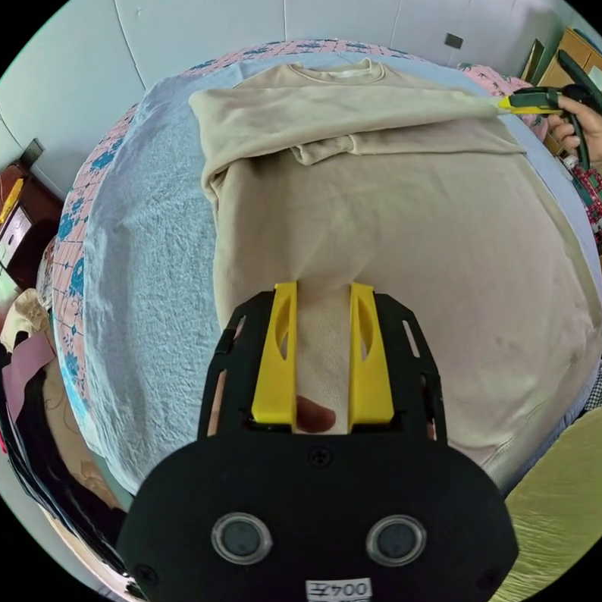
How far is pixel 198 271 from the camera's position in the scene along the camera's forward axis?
0.749ft

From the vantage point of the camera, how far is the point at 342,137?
232 millimetres

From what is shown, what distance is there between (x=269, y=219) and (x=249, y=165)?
8.7cm

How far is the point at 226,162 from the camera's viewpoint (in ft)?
0.72

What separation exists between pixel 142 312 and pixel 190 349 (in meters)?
0.08

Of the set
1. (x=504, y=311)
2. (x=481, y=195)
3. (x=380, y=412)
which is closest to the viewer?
(x=380, y=412)

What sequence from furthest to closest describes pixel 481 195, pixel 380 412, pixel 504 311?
pixel 481 195, pixel 504 311, pixel 380 412

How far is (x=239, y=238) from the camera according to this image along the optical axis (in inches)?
8.58

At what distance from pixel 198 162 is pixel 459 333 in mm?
426

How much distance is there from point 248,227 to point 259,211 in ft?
0.09

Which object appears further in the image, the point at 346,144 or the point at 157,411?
the point at 346,144

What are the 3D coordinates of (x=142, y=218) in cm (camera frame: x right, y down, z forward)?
(-23.3, -11.5, 25.0)

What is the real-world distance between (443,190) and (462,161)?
110 mm

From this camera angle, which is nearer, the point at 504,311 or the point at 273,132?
the point at 504,311

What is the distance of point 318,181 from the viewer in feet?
0.79

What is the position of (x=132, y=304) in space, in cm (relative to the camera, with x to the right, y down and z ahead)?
(-21.2, 0.7, 22.2)

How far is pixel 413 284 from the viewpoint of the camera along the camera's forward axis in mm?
204

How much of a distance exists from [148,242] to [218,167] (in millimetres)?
135

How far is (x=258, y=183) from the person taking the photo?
241 millimetres

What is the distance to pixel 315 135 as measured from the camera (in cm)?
21.9

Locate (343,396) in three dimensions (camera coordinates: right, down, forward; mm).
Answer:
(37, 87, 183)

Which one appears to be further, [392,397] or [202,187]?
[202,187]

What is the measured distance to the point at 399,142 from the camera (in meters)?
0.25
